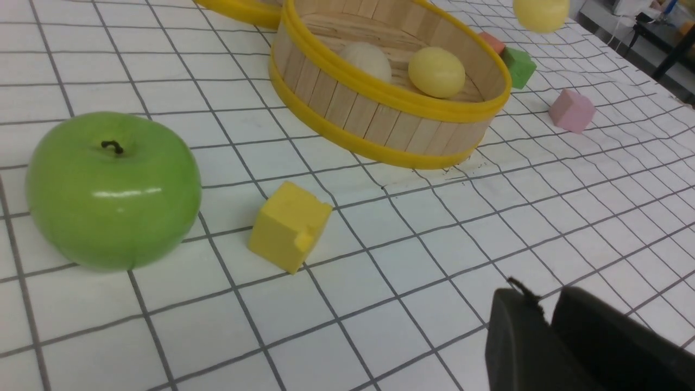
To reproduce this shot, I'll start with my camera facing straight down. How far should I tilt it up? 50°
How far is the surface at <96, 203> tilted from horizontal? 52°
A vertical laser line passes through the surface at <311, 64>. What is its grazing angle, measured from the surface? 1°
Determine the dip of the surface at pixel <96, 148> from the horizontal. 2°
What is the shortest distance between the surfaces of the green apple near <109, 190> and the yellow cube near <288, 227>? 36mm
